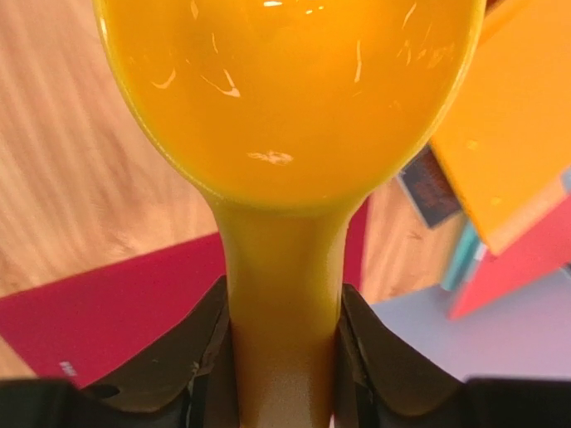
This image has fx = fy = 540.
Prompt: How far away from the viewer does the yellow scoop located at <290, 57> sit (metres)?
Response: Roughly 0.084 metres.

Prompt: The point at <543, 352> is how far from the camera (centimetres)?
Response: 64.6 centimetres, roughly.

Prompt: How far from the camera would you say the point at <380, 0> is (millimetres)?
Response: About 82 millimetres from the camera.

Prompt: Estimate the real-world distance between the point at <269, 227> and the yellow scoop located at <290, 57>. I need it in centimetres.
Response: Approximately 2.8 centimetres.

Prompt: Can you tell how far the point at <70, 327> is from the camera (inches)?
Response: The point at <70, 327> sits about 17.2 inches away.

